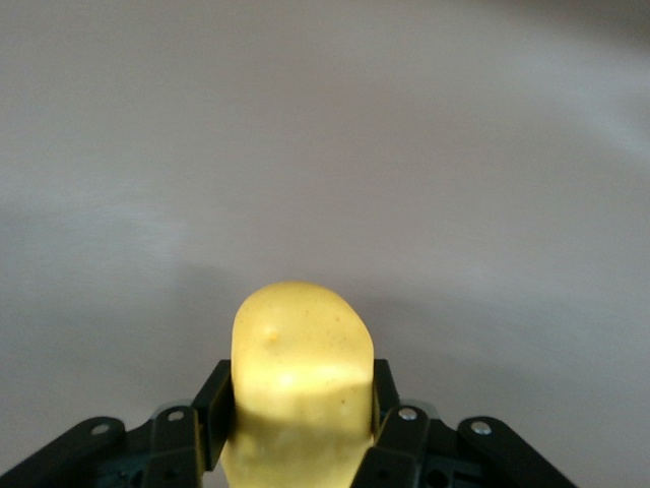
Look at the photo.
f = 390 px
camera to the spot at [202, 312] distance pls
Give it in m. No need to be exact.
Approx. 0.24 meters
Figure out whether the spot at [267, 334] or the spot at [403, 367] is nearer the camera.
The spot at [267, 334]
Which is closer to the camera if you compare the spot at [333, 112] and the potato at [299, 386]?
The potato at [299, 386]
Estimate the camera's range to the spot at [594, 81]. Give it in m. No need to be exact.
Approx. 0.27 meters
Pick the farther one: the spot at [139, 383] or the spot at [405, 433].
The spot at [139, 383]
